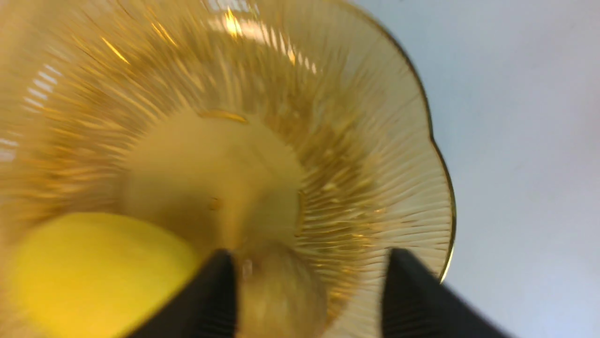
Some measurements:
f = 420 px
Give me the range from the camera to the lemon at 98,272. Measure in millimetres. Tell me briefly.

Close to 183 millimetres.

Estimate depth: the spot at pixel 254,154. Measure in millimetres. Answer in a sentence.

It's roughly 247 millimetres from the lens.

How far are the lemon at 98,272 and the spot at pixel 29,167 from each other, in millimetres? Tell me briefly.

Close to 78 millimetres.

